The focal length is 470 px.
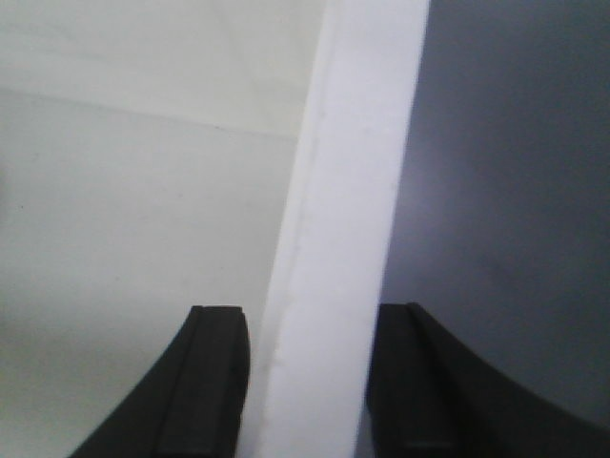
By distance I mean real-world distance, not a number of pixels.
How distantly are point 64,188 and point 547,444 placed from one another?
1.031 ft

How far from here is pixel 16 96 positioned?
0.32m

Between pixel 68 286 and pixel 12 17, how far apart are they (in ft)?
0.52

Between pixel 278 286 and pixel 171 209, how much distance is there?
0.23m

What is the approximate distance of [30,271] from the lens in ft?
0.99

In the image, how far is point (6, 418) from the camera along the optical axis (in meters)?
0.28

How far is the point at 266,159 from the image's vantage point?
30.7cm

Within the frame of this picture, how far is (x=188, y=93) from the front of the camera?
0.883 ft

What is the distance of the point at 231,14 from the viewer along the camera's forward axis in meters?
0.19

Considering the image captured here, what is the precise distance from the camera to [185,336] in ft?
0.33

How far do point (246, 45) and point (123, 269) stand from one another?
0.554 ft

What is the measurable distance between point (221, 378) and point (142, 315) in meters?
0.22

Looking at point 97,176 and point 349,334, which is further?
point 97,176

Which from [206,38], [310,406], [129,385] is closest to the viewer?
[310,406]

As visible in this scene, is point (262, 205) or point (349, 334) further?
point (262, 205)

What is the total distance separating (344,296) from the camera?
85mm

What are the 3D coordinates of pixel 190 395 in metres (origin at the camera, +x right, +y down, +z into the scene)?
(-0.020, 0.032, 0.083)

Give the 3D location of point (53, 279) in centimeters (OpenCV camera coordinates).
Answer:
(-15.8, 4.2, 30.1)

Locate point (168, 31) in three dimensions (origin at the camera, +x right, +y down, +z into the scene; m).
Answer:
(-0.060, -0.080, 0.208)

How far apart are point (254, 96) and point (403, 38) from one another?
0.17 meters

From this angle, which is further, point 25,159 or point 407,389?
point 25,159

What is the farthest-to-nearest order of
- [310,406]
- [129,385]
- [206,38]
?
[129,385]
[206,38]
[310,406]

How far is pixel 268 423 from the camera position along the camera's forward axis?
0.08 meters
